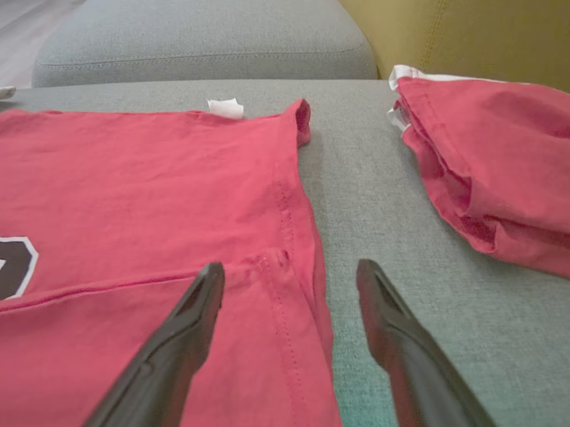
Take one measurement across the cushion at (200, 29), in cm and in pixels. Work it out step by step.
Actual size ≈ 48.5 cm
Endpoints: (54, 33), (356, 25)
Size in the image = √((356 − 54)² + (33 − 25)²) = 302 px
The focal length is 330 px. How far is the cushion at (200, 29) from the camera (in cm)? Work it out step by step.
Distance from the camera = focal length × actual size ÷ size in the image = 330 × 48.5 ÷ 302 = 53.0 cm
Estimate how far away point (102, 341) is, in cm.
13.8
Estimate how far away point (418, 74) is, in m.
0.241
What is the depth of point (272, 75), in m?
0.491
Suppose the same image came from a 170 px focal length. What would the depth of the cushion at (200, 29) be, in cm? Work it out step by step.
Distance from the camera = focal length × actual size ÷ size in the image = 170 × 48.5 ÷ 302 = 27.3 cm
